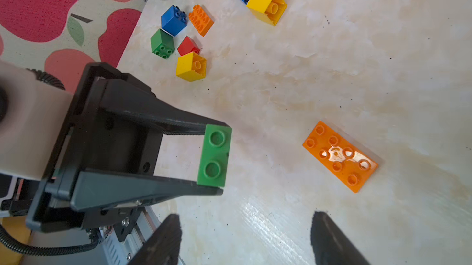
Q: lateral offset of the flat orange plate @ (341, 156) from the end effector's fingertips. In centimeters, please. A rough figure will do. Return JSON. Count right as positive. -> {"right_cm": 9}
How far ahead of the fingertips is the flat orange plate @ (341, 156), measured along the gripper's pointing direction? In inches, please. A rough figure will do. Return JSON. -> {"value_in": 4}
